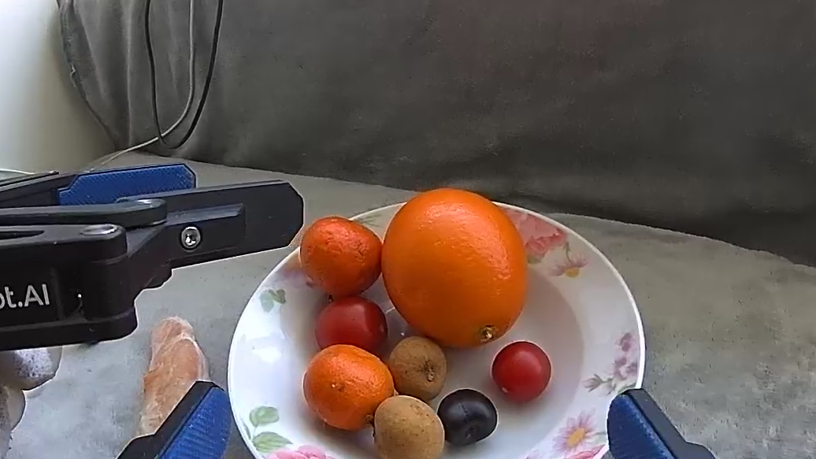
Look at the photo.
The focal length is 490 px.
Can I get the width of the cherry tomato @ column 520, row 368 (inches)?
0.9
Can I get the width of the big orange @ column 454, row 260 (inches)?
2.4
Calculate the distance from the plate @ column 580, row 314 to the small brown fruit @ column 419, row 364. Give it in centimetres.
7.8
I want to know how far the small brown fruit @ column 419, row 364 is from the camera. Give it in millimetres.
195
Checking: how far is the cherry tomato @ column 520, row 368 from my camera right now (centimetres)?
19.1
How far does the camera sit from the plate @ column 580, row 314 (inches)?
8.3
